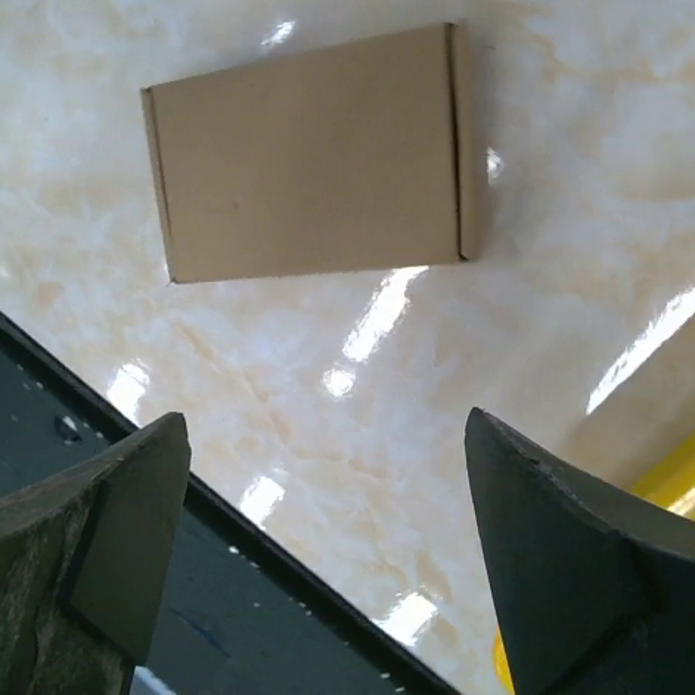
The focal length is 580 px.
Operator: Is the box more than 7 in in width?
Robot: No.
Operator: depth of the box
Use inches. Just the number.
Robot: 8.6
